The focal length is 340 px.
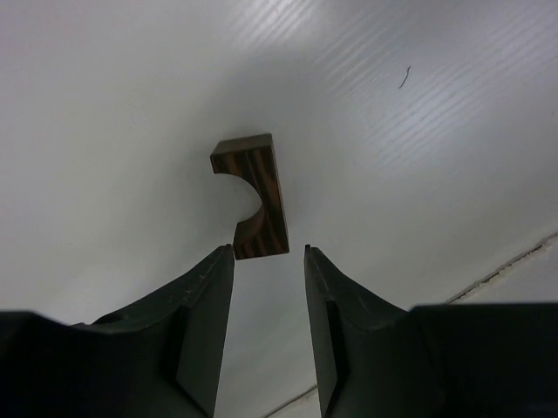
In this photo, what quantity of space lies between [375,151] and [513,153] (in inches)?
3.13

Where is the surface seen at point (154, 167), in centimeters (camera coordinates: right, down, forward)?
(-7.2, -2.4, 19.2)

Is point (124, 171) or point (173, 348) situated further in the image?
point (124, 171)

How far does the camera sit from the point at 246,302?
0.232m

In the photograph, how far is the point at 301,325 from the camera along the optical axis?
9.48 inches

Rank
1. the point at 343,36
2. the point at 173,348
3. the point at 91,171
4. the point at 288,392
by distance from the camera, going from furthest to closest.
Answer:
1. the point at 288,392
2. the point at 91,171
3. the point at 343,36
4. the point at 173,348

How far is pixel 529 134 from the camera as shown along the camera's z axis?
18.8cm

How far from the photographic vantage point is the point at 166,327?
6.5 cm

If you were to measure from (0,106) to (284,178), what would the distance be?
0.506 feet

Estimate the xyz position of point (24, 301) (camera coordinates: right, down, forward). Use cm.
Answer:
(-17.4, 6.2, 22.8)

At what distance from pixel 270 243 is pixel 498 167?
0.139 meters

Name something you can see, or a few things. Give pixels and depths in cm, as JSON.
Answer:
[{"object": "dark arch", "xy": [271, 200], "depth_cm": 16.7}]

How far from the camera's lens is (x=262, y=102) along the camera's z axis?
179 mm

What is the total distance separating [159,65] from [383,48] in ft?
0.368

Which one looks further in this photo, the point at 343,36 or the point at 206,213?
the point at 206,213

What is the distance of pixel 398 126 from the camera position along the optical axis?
0.185 m

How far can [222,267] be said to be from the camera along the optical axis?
12.1 cm

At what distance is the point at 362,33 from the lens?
16.6cm
